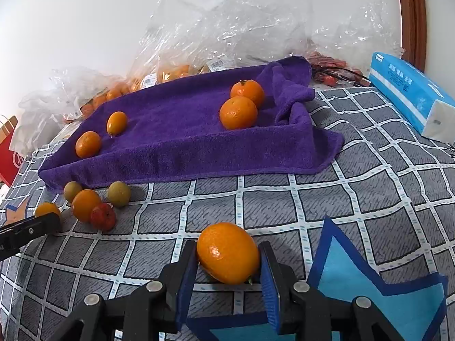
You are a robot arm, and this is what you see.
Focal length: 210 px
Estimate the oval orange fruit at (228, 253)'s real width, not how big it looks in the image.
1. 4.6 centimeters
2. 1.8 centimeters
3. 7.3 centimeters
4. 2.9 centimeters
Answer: 4
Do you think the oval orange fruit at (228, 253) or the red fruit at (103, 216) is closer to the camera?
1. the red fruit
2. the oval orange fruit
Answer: 2
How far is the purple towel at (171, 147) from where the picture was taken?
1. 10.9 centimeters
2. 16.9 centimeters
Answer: 2
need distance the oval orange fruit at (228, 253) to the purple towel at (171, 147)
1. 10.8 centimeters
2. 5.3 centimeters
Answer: 1
